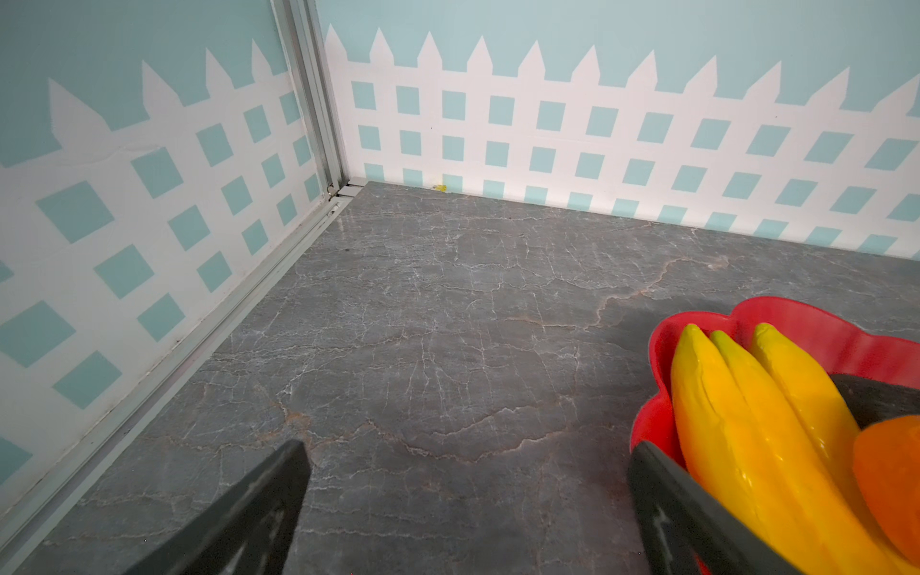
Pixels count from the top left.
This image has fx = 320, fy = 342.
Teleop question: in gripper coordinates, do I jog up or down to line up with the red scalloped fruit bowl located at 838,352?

down

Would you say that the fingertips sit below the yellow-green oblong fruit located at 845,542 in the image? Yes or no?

no

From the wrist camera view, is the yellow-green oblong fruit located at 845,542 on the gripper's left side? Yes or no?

no

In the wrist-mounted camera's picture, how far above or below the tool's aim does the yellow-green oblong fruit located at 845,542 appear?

71 mm down

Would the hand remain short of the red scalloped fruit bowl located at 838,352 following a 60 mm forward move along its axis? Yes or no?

yes

